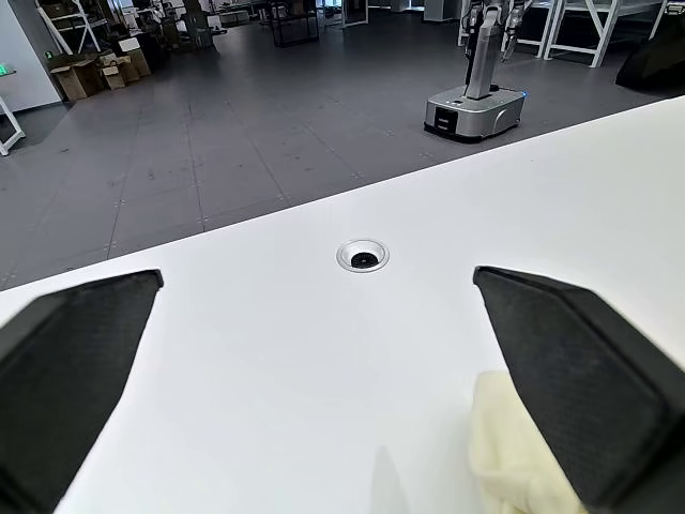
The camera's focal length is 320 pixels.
When you look at this picture and think about how far things are from the camera, which would you say is nearer, the spot at pixel (399, 223) or the spot at pixel (411, 308)?
[A] the spot at pixel (411, 308)
[B] the spot at pixel (399, 223)
Answer: [A] the spot at pixel (411, 308)
How much farther from the viewer is the spot at pixel (379, 199) than the spot at pixel (76, 454)?
[A] 41.2 centimetres
[B] 21.1 centimetres
Answer: [A] 41.2 centimetres
Which sits further from the lens, the spot at pixel (321, 235) or the spot at pixel (409, 389)?
[A] the spot at pixel (409, 389)
[B] the spot at pixel (321, 235)
Answer: [B] the spot at pixel (321, 235)
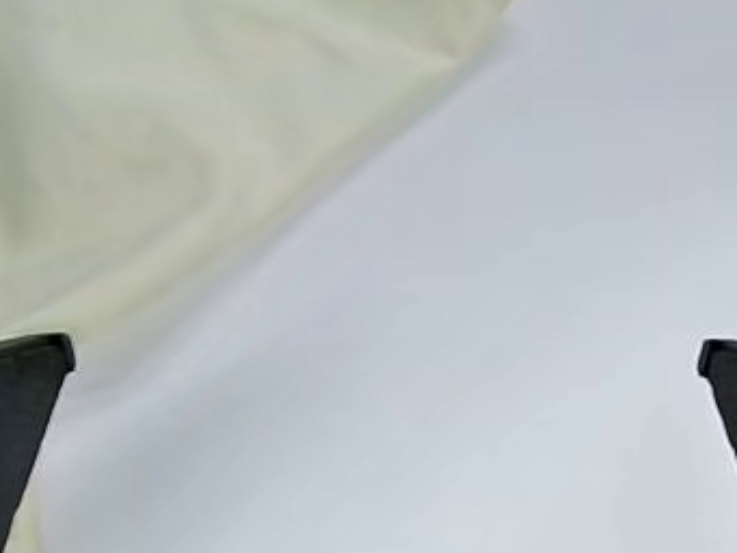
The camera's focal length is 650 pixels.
When you look at this picture and think about how far things are from the camera, which would you say is nearer, the spot at pixel (610, 517) or the spot at pixel (632, 61)?
[A] the spot at pixel (610, 517)
[B] the spot at pixel (632, 61)
Answer: [A] the spot at pixel (610, 517)
Which sits further from the lens, the spot at pixel (666, 83) or the spot at pixel (290, 48)?
[A] the spot at pixel (290, 48)
[B] the spot at pixel (666, 83)
Answer: [B] the spot at pixel (666, 83)
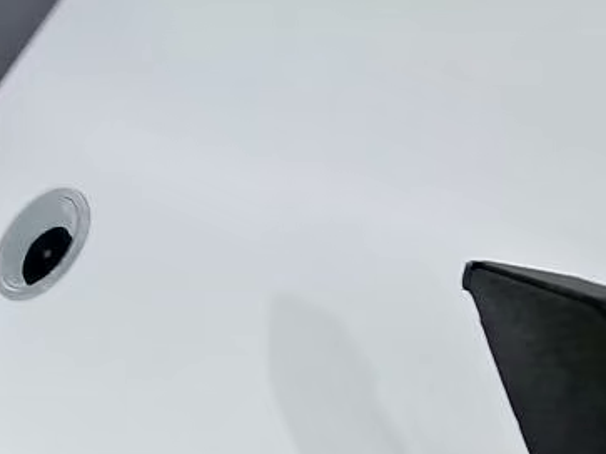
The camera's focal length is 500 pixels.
When you look at this picture and think about how far things are from the camera, which would you say is nearer, the spot at pixel (416, 50) or the spot at pixel (338, 408)?
[A] the spot at pixel (338, 408)
[B] the spot at pixel (416, 50)
Answer: [A] the spot at pixel (338, 408)
Which sits further from the lens, the spot at pixel (22, 291) or the spot at pixel (494, 59)?
[A] the spot at pixel (494, 59)
[B] the spot at pixel (22, 291)
Answer: [B] the spot at pixel (22, 291)
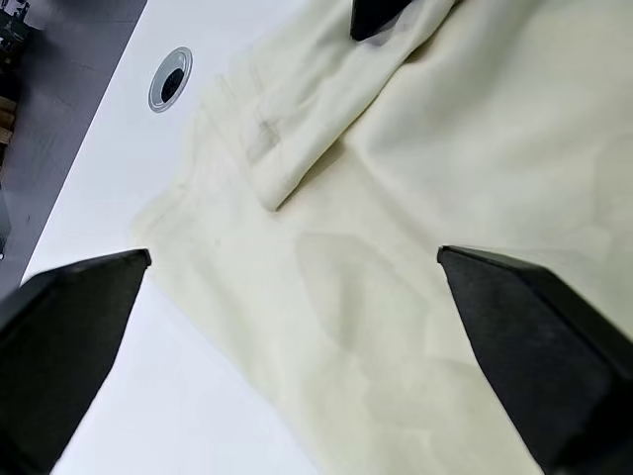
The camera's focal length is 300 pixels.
When you look at this picture and think about how far things are from the camera, which would you say is nearer, the spot at pixel (619, 255) or the spot at pixel (167, 101)?
[A] the spot at pixel (167, 101)
[B] the spot at pixel (619, 255)
Answer: [B] the spot at pixel (619, 255)
Which sits further from the lens, the spot at pixel (262, 173) or the spot at pixel (398, 321)?
[A] the spot at pixel (262, 173)
[B] the spot at pixel (398, 321)
Answer: [A] the spot at pixel (262, 173)
